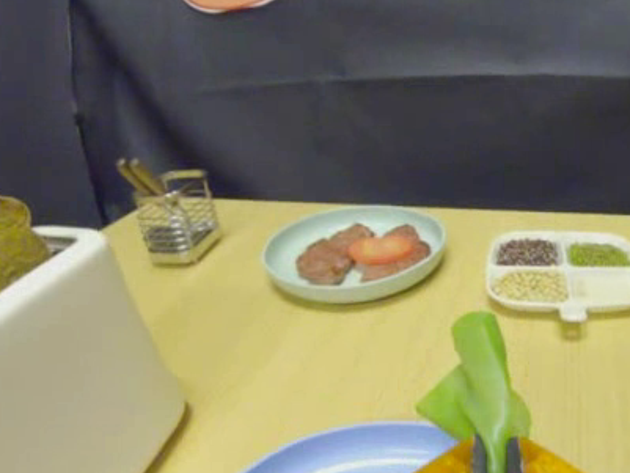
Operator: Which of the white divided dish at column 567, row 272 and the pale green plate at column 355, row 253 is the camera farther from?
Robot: The pale green plate.
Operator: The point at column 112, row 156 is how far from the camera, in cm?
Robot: Roughly 101.8 centimeters.
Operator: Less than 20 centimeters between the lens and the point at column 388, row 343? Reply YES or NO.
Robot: NO.
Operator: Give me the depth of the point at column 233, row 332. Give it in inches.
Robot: Around 19.3 inches.
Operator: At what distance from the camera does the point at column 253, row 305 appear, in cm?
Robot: It's about 53.3 centimeters away.
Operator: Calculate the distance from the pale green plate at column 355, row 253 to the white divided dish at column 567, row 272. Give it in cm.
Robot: About 22.7 centimeters.
